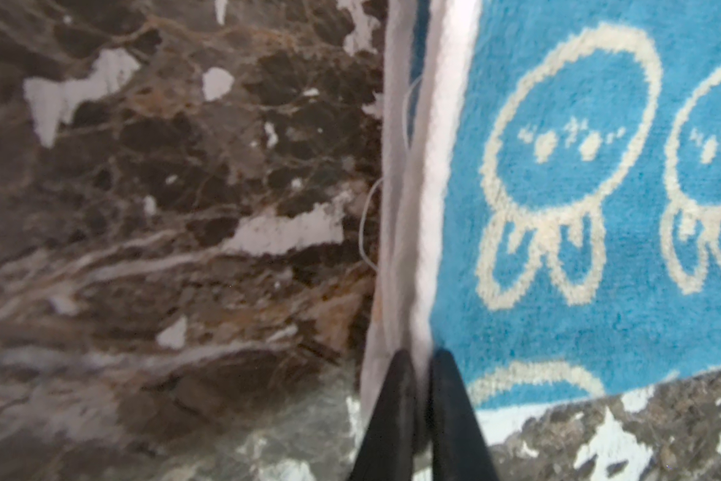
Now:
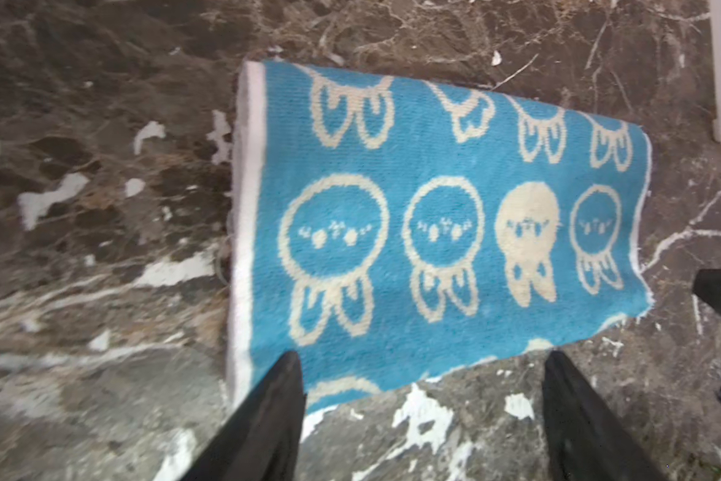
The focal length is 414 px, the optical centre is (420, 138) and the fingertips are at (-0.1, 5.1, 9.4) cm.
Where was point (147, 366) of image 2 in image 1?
[244, 374]
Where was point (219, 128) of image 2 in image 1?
out of view
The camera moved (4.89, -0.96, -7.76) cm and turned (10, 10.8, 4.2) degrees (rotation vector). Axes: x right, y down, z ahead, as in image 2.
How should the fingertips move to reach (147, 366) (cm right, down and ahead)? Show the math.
Same point in image 1: (244, 374)
Lens distortion: small
Without the rotation = (244, 374) rotated by (-10, -10.8, -4.2) degrees = (134, 537)
Shift in y = 537 - 366 = 171 px
Pixels from centre = 537 - 138 = 399 px
Depth = (focal length · move down - pixels from centre · move ahead) / shift = (414 · (-0.96) - 399 · (-7.76)) / 171 = (-397.44 - (-3096.24)) / 171 = 2698.8 / 171 = 15.8 cm
Right of the camera ≈ -10.4 cm
Down from the camera ≈ 8.1 cm
From the fingertips = (right, down, depth) - fingertips = (-10.4, 8.1, 15.8) - (-0.1, 5.1, 9.4) = (-10.3, 3.0, 6.4) cm
Would the fingertips close on that exact spot? no
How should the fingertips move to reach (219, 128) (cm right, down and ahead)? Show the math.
Same point in image 1: out of view, so can't triangulate
Depth by eye ≈ 16.9 cm
Right of the camera = (x - centre x) · depth / focal length = (219 - 420) · 16.9 / 414 = -8.2 cm
Down from the camera = (y - centre y) · depth / focal length = (128 - 138) · 16.9 / 414 = -0.4 cm
From the fingertips = (right, down, depth) - fingertips = (-8.2, -0.4, 16.9) - (-0.1, 5.1, 9.4) = (-8.1, -5.5, 7.5) cm
Would the fingertips close on that exact spot? no
